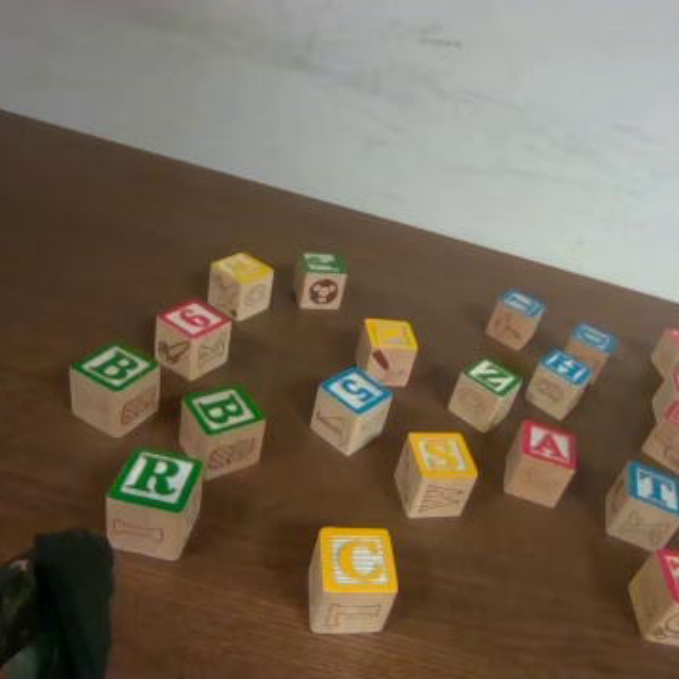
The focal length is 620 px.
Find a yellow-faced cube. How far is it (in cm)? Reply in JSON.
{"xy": [351, 568], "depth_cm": 24.0}
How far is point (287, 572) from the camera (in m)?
0.27
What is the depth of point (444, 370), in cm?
42.3
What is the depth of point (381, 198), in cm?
60.0
